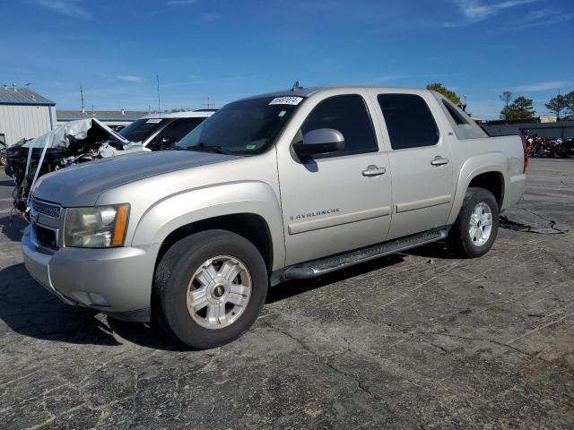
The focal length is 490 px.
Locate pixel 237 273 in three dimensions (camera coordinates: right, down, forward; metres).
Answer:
(-0.35, 0.41, 3.46)

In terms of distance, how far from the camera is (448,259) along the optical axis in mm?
5523

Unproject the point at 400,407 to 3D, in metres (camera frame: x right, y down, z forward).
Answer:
(0.61, 1.03, 2.64)

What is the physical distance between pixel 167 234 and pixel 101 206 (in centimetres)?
42

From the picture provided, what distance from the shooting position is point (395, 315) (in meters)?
3.92

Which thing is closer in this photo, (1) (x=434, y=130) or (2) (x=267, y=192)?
(2) (x=267, y=192)

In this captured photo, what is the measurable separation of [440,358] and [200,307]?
1604 mm

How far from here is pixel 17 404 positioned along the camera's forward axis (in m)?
2.75

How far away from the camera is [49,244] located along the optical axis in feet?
10.9

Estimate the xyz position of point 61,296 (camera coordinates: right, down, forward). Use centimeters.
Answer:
(-147, 53, 320)

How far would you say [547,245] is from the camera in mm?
6051

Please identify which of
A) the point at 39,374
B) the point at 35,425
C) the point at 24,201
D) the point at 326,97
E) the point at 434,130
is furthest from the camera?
the point at 24,201

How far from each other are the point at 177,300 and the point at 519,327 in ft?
8.17

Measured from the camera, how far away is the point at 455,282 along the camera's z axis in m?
4.71

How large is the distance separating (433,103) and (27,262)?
4004mm

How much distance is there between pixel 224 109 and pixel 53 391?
2874 mm

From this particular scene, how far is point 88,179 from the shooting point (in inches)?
130

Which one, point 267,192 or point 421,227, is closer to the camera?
point 267,192

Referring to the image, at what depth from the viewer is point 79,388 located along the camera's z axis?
115 inches

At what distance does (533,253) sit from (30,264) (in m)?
5.14

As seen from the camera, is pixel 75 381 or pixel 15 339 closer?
pixel 75 381

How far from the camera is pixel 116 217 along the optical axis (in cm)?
297

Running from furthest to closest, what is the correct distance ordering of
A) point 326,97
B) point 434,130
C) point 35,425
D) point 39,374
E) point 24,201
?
1. point 24,201
2. point 434,130
3. point 326,97
4. point 39,374
5. point 35,425
